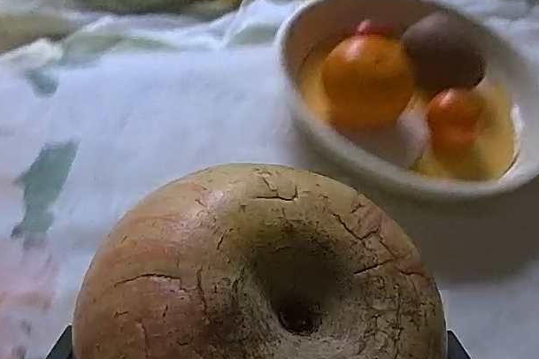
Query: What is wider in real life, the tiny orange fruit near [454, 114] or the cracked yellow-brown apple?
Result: The cracked yellow-brown apple
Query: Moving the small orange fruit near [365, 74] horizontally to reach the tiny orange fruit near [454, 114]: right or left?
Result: Right
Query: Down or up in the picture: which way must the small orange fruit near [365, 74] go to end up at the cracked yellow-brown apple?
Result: Down
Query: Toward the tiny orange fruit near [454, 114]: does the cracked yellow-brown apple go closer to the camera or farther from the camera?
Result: Farther
